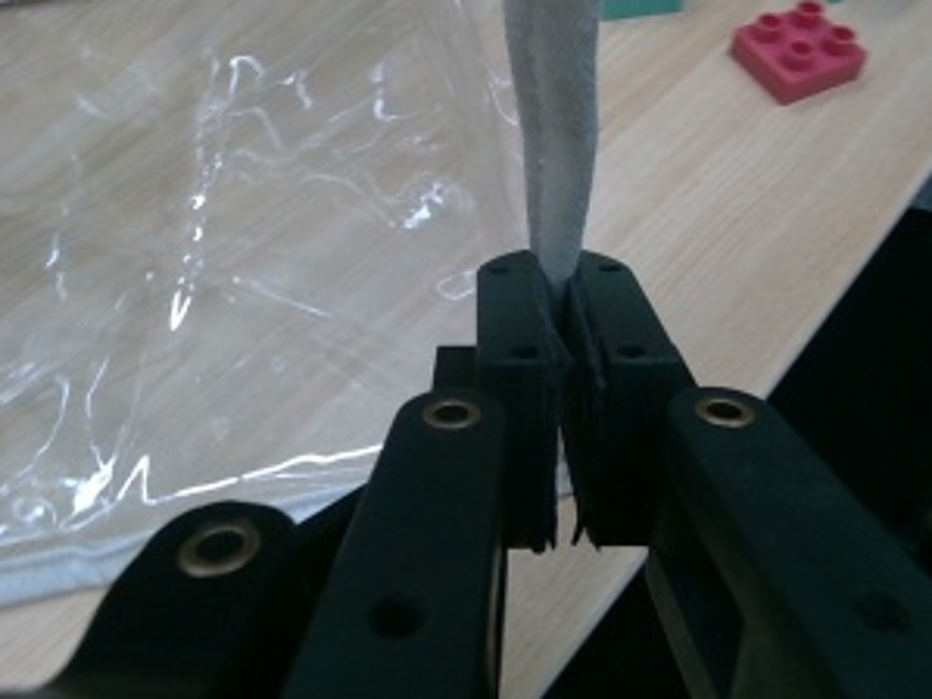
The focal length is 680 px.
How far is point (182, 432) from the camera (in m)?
0.17
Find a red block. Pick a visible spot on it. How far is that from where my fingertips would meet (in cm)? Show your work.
Where the fingertips would meet: pixel (538, 304), depth ≈ 10.8 cm
Red block: pixel (799, 51), depth ≈ 22.5 cm
Forward = object depth − fingertip depth = 22.5 − 10.8 = 11.7 cm
Right of the fingertips ≈ 9.3 cm
Down from the fingertips ≈ -9.0 cm
Distance = √(forward² + right² + down²) = √(11.7² + 9.3² + (-9.0)²) = 17.4 cm
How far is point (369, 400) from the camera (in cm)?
17.1
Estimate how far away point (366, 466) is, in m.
0.16
